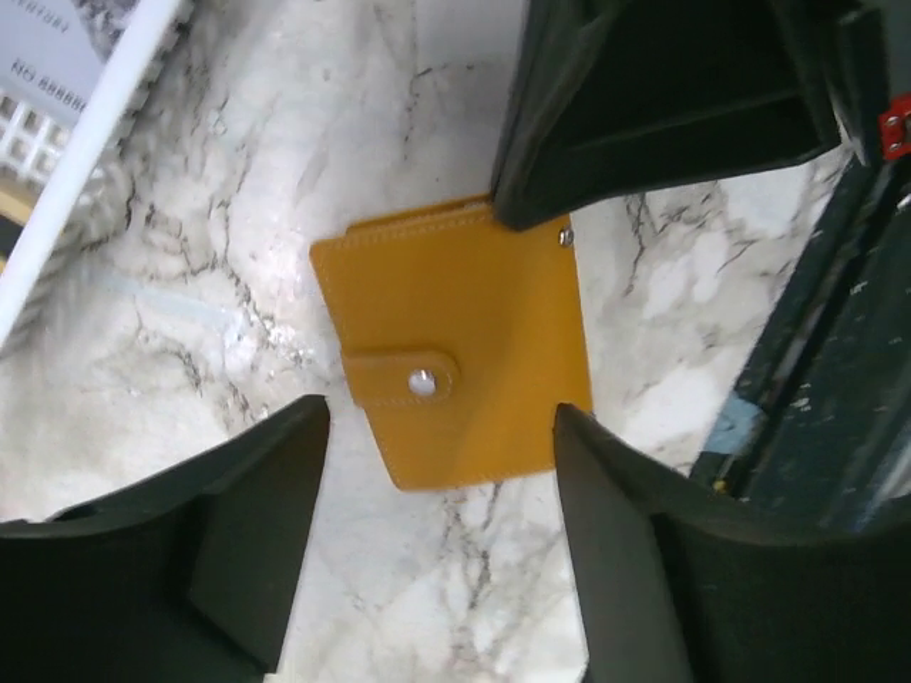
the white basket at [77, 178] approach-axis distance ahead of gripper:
4 centimetres
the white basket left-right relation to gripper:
Left
